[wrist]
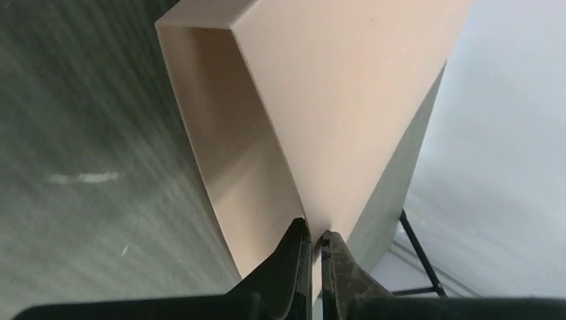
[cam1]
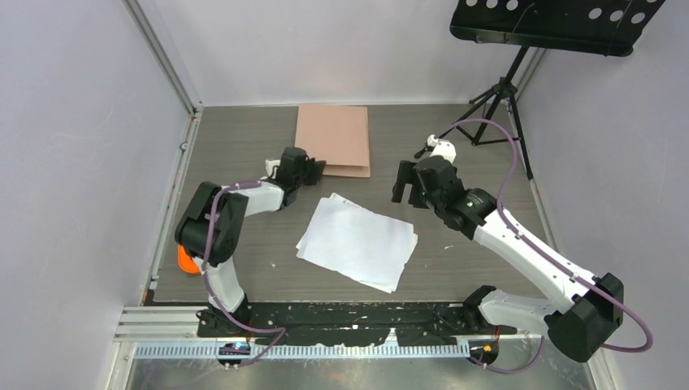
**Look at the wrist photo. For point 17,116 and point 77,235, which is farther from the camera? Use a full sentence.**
Of point 17,116 and point 77,235, the camera is farther from point 77,235.

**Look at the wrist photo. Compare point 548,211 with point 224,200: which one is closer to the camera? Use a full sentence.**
Between point 548,211 and point 224,200, the one that comes first in depth is point 224,200.

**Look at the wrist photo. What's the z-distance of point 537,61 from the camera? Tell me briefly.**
Point 537,61 lies at roughly 36.8 cm from the camera.

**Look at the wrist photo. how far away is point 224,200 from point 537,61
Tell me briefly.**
The distance of point 537,61 from point 224,200 is about 34.5 cm.

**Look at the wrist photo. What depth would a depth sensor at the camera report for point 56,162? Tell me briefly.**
The picture puts point 56,162 at a depth of 12.0 cm.

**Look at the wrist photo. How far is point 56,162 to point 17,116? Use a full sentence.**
Measured in 3D, the distance from point 56,162 to point 17,116 is 1.8 cm.

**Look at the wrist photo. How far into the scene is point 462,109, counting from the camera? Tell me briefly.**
Measured from the camera, point 462,109 is 46.7 cm away.

